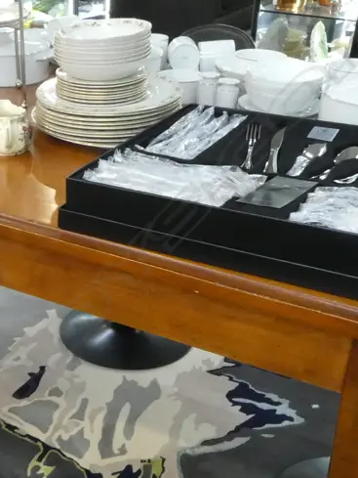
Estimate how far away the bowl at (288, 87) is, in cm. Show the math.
Edge pixels: (244, 83), (323, 83)
Actual size ≈ 16.1 cm
Size in pixels = 323 - 244 = 79 px
Focal length ≈ 880 px
Distance = focal length × actual size / size in pixels = 880 × 16.1 / 79 = 179.3 cm
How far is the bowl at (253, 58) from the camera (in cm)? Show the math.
Edge pixels: (216, 66), (286, 56)
Actual size ≈ 15.6 cm
Size in pixels = √((286 - 216)² + (66 - 56)²) = 71 px
Distance = focal length × actual size / size in pixels = 880 × 15.6 / 71 = 193.4 cm
